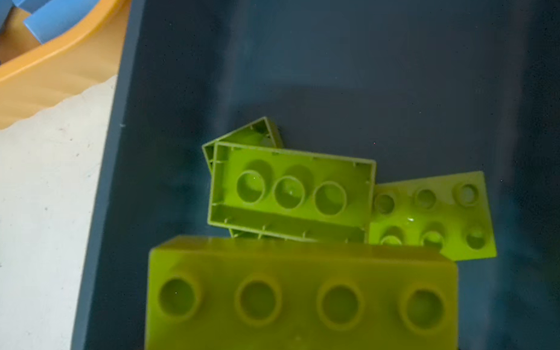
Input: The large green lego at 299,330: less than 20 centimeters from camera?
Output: Yes.
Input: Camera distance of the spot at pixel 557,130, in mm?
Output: Estimated at 147 millimeters.
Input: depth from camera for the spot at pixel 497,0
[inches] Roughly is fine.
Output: Its depth is about 7 inches.
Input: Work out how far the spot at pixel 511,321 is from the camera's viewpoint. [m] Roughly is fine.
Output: 0.16 meters, roughly.
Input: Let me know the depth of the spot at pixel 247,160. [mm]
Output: The spot at pixel 247,160 sits about 164 millimeters away.
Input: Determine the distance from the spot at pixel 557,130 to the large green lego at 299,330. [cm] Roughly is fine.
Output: Somewhere around 13 centimeters.
